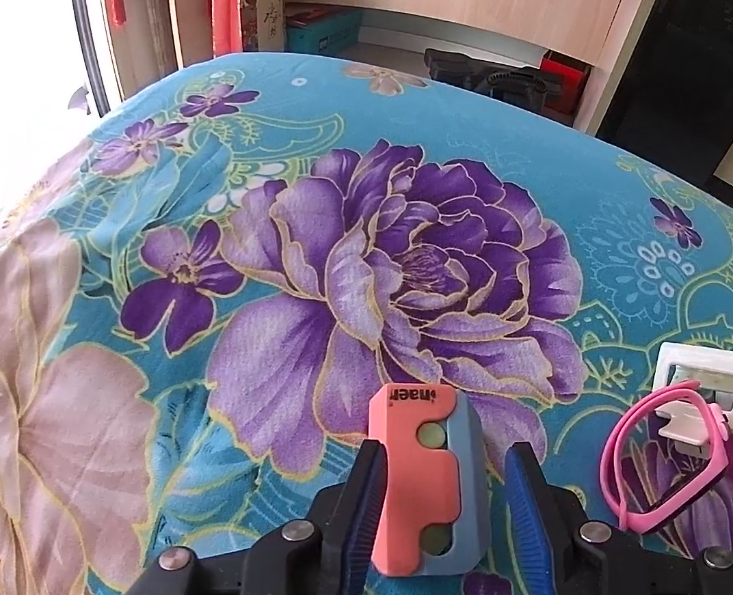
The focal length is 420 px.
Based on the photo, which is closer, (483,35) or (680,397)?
(680,397)

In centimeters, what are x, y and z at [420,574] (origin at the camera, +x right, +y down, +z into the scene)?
(1.4, 8.8, 11.2)

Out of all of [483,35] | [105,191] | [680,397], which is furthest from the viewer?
[483,35]

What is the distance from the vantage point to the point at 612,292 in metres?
0.202

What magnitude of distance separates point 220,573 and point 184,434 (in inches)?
3.95

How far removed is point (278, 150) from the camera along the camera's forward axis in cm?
26.6

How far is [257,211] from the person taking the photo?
22.8cm

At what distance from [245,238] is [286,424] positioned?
10.5cm

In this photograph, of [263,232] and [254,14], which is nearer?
[263,232]

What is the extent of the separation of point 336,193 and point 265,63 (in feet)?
0.729

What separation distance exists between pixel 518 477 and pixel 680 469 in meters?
0.127

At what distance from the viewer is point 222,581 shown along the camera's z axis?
0.213 feet

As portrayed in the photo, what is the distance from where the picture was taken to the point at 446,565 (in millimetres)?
113

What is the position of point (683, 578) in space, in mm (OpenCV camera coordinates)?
(59, 54, 50)

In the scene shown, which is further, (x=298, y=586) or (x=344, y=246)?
(x=344, y=246)

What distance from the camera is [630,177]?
26.2cm

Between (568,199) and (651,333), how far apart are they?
0.104m

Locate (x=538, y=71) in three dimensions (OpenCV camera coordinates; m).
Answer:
(0.492, -0.721, 1.089)

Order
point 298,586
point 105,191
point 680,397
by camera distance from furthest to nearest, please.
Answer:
point 105,191 → point 680,397 → point 298,586

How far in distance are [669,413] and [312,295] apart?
180mm

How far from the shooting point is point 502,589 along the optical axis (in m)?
0.119

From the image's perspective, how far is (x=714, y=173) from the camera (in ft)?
2.967

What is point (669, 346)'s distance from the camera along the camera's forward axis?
0.161 m
